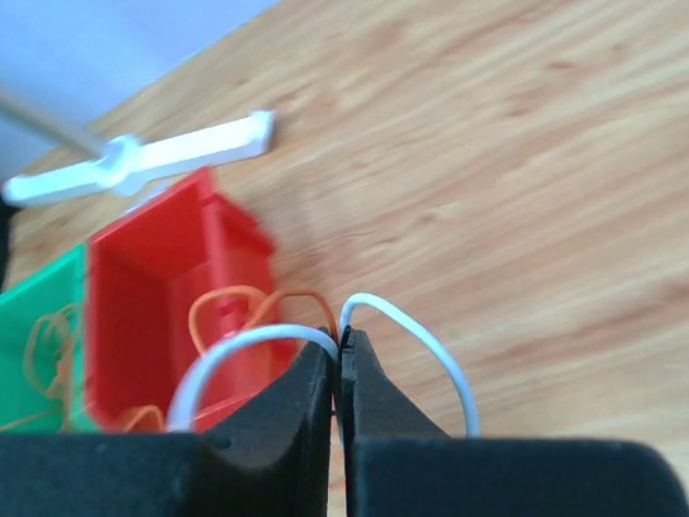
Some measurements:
Guess how far the spot at (385, 172) is from the lens. The camera is 0.412 m from the spot at (385, 172).
Q: distance between the spot at (606, 170) and the spot at (600, 103)? Roughly 0.052 m.
Given the spot at (359, 214) and the spot at (513, 330), return the one closer to the camera. Pretty sure it's the spot at (513, 330).
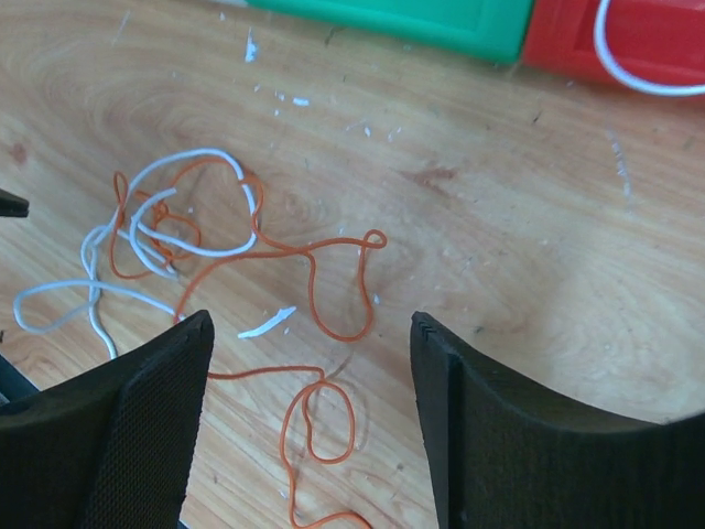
Guess how far the spot at (554, 95) is from the lens. The camera is 0.188 m from the spot at (554, 95).
Q: distance between the spot at (12, 149) and the spot at (517, 216)? Roughly 0.306 m.
Given the spot at (517, 216) and the spot at (12, 149), return the one closer to the camera. Pretty sure it's the spot at (517, 216).
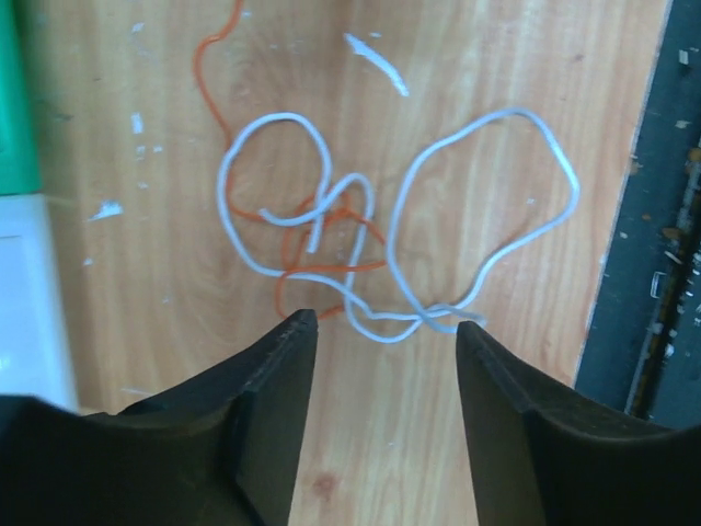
Guess how far the spot at (91, 189) is from the lens. The camera is 0.222 m from the spot at (91, 189).
Q: distance between the spot at (236, 330) and the spot at (311, 95)? Roughly 0.114 m.
Given the spot at (186, 437) and the spot at (368, 312), return the one closer to the camera. Pretty sure it's the spot at (186, 437).
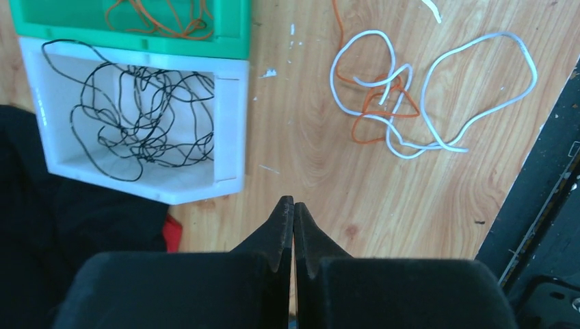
Guess how far the spot at (478, 106) is from the lens. The camera is 0.232 m from the spot at (478, 106).
Q: distance between the spot at (564, 269) and the spot at (228, 165)? Roughly 0.309 m.
Given the spot at (228, 165) and the spot at (464, 30), return the one closer to the camera. Pretty sure it's the spot at (464, 30).
